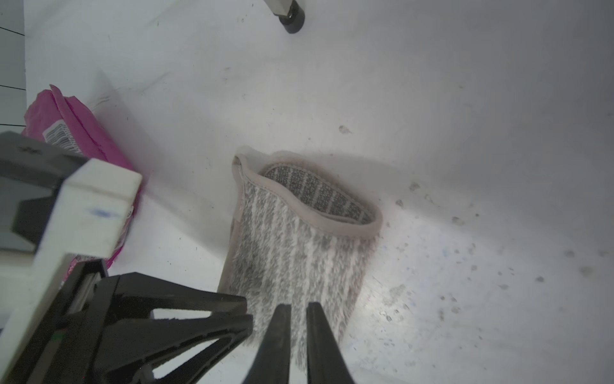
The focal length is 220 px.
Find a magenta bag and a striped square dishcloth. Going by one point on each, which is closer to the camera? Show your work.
Magenta bag: pixel (79, 122), depth ≈ 22.1 cm
Striped square dishcloth: pixel (299, 245), depth ≈ 16.1 cm
Depths: 16.1 < 22.1
Answer: striped square dishcloth
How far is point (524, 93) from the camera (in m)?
0.112
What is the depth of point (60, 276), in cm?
9.1
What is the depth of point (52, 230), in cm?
8.9
